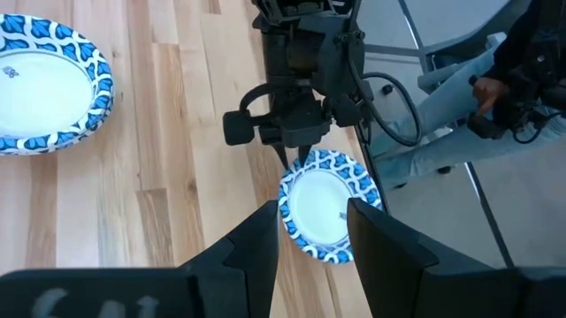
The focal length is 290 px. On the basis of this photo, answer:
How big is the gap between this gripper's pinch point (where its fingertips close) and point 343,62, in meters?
0.220

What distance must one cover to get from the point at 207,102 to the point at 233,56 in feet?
0.386

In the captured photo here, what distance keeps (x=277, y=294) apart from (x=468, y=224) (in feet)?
6.110

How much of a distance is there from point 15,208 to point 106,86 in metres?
0.186

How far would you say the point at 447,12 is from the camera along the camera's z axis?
2.629 m

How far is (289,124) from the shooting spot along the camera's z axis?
333mm

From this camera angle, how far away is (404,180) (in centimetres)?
133.7

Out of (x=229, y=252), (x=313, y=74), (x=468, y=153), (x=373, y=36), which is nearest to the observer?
(x=229, y=252)

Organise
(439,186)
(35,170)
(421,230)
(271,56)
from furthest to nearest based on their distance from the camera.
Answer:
1. (439,186)
2. (421,230)
3. (35,170)
4. (271,56)

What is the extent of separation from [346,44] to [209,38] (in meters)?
0.350

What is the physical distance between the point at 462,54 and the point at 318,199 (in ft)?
4.057

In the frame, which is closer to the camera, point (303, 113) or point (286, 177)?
point (303, 113)

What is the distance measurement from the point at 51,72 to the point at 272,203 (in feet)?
1.487

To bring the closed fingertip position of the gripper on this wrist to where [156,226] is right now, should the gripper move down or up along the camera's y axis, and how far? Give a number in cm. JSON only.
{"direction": "down", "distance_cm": 7.0}

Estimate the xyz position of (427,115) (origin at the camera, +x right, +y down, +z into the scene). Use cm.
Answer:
(55.8, -18.5, 112.2)

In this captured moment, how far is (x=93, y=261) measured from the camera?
35.6 cm

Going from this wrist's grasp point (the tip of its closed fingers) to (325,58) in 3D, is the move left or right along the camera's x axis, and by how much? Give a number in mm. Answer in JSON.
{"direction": "right", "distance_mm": 28}

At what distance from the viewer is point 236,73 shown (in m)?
0.531

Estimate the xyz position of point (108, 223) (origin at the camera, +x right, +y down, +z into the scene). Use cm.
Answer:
(-23.5, 8.2, 37.6)

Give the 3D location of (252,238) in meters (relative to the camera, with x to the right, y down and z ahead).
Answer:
(-0.008, 0.019, 0.073)

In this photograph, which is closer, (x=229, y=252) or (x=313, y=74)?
(x=229, y=252)

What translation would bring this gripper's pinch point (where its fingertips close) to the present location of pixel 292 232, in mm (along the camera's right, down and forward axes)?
(-1, 87, 319)

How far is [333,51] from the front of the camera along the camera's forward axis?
0.277 m

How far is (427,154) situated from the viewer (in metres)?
1.167

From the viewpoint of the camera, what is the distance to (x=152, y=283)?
3.5 cm

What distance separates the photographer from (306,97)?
0.347 metres
